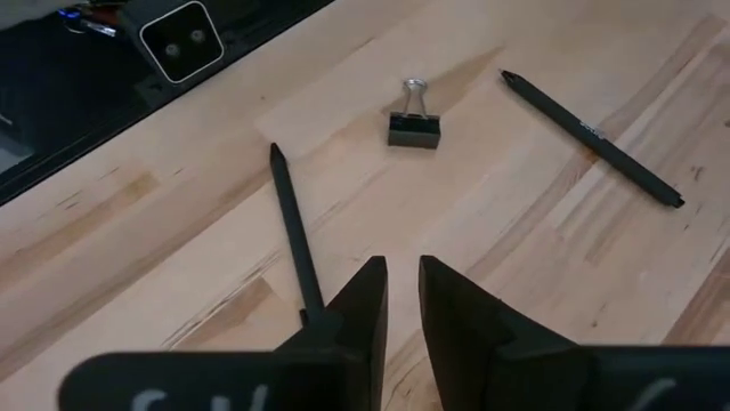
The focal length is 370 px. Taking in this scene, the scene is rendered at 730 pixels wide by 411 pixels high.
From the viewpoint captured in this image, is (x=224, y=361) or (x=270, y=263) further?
(x=270, y=263)

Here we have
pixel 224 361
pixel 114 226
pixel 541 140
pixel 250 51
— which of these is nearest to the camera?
pixel 224 361

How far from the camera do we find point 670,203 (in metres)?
0.226

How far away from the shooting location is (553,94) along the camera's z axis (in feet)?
0.857

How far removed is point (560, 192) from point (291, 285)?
0.173m

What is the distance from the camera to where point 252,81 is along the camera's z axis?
0.850 feet

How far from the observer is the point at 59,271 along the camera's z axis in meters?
0.204

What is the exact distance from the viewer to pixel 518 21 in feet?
0.946

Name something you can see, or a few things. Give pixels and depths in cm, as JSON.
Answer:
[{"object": "black binder clip", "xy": [413, 123], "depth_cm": 23.5}, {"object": "black pen", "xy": [290, 228], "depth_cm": 21.2}]

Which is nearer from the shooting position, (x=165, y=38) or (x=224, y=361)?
(x=224, y=361)

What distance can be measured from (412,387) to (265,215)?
0.410 feet

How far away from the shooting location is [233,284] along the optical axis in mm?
204

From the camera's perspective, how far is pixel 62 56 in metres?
0.261

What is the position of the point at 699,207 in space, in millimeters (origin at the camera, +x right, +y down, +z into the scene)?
(205, 1, 229)

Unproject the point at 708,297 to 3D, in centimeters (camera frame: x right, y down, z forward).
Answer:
(19.1, 5.2, 20.8)

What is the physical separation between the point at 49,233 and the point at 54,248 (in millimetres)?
10

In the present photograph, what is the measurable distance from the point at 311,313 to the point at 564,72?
243mm

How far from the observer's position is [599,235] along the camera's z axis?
22.1cm
